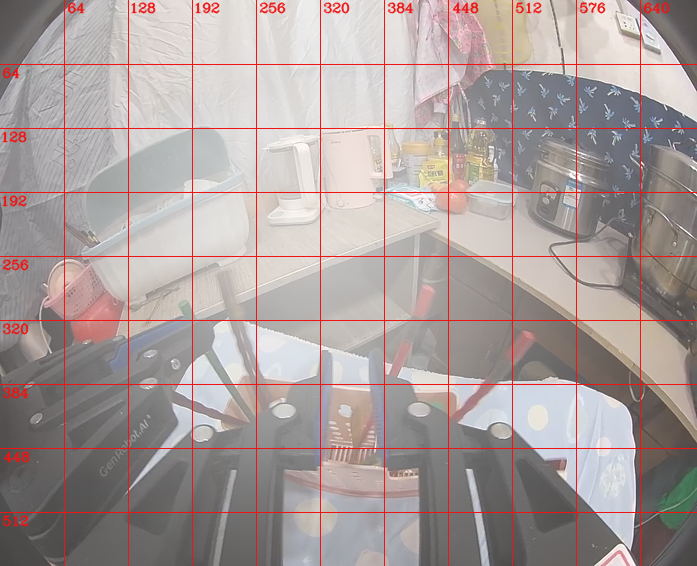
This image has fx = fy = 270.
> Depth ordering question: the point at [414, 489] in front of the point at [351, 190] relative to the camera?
yes
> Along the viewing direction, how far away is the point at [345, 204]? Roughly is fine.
Estimated at 74cm.
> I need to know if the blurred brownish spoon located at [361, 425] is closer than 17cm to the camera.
no
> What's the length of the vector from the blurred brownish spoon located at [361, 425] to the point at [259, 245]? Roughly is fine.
approx 50cm
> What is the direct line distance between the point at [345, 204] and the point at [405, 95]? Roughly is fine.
The distance is about 54cm.
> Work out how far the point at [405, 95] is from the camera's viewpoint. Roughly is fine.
80cm.
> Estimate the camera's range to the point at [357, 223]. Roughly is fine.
It's 66cm away.
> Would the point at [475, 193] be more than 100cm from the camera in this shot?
no
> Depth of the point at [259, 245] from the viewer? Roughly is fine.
About 62cm from the camera.
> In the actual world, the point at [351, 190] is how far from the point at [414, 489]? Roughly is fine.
Somewhere around 69cm.
